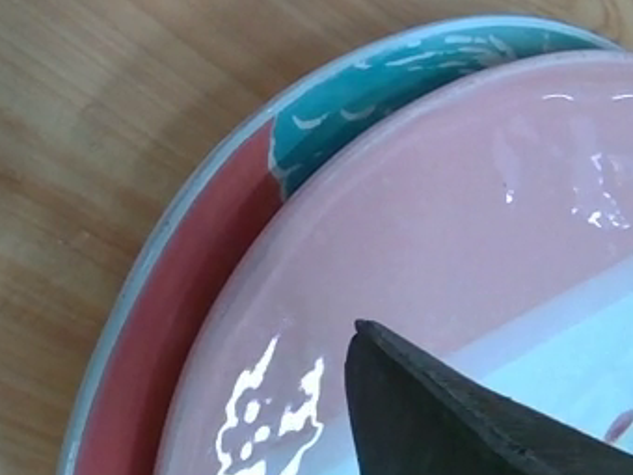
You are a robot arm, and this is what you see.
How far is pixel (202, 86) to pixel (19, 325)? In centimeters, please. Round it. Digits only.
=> 7
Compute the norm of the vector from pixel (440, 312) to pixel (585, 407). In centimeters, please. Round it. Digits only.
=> 5
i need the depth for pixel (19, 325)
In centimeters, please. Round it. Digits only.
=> 18
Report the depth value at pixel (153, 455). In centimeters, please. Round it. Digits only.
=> 16
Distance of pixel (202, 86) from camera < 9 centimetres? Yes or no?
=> No
